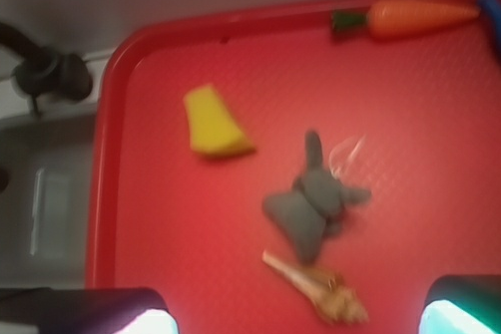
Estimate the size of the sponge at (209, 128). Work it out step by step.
Real span ~ 6.1 cm
Edges: (186, 95), (228, 155)
Span in pixels = sqrt((228 - 186)**2 + (155 - 95)**2) = 73 px
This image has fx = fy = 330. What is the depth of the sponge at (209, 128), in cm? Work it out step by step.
Depth = focal length * real span / span in pixels = 330 * 6.1 / 73 = 27.6 cm
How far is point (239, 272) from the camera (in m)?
0.260
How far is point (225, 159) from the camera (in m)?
0.281
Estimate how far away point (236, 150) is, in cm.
26.0
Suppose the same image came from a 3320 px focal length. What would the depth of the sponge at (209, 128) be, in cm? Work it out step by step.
Depth = focal length * real span / span in pixels = 3320 * 6.1 / 73 = 277.4 cm
